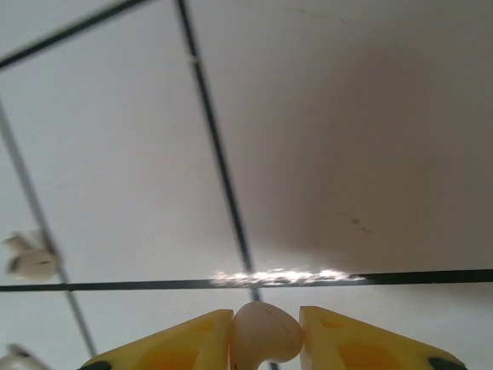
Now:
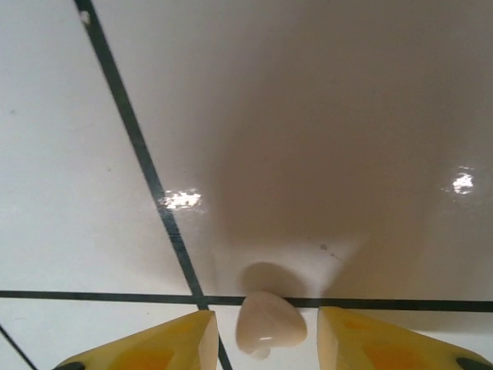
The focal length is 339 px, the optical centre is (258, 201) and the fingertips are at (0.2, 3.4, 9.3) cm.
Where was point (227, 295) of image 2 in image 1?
[276, 277]
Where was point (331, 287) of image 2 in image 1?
[362, 262]
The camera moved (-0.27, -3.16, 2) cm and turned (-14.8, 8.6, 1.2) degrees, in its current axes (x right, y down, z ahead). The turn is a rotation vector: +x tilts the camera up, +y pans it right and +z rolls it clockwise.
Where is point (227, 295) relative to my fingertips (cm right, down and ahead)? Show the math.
Same point in image 1: (276, 277)
Lens distortion: small
Without the rotation = (276, 277) rotated by (14.8, -8.6, -1.2) degrees = (226, 188)
Disparity in y = 188 - 295 = -107 px
Pixels from centre = 188 - 201 = -13 px
Depth = (focal length * move down - pixels from centre * move ahead) / disparity = (339 * (-3.16) - (-13) * 2) / (-107) = (-1071.24 - (-26)) / (-107) = -1045.24 / (-107) = 9.8 cm
Right of the camera = (x - centre x) * depth / focal length = (227 - 258) * 9.8 / 339 = -0.9 cm
Down from the camera = (y - centre y) * depth / focal length = (295 - 201) * 9.8 / 339 = 2.7 cm
From the fingertips = (right, down, depth) - fingertips = (-0.9, 2.7, 9.8) - (0.2, 3.4, 9.3) = (-1.1, -0.7, 0.5) cm
Between the fingers? maybe
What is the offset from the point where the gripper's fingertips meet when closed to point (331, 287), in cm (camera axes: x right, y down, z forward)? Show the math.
Same point in image 1: (362, 262)
Lens distortion: small
Without the rotation = (362, 262) rotated by (14.8, -8.6, -1.2) degrees = (308, 171)
Disparity in y = 171 - 287 = -116 px
Pixels from centre = 171 - 201 = -30 px
Depth = (focal length * move down - pixels from centre * move ahead) / disparity = (339 * (-3.16) - (-30) * 2) / (-116) = (-1071.24 - (-60)) / (-116) = -1011.24 / (-116) = 8.7 cm
Right of the camera = (x - centre x) * depth / focal length = (331 - 258) * 8.7 / 339 = 1.9 cm
Down from the camera = (y - centre y) * depth / focal length = (287 - 201) * 8.7 / 339 = 2.2 cm
From the fingertips = (right, down, depth) - fingertips = (1.9, 2.2, 8.7) - (0.2, 3.4, 9.3) = (1.7, -1.2, -0.6) cm
Between the fingers? maybe
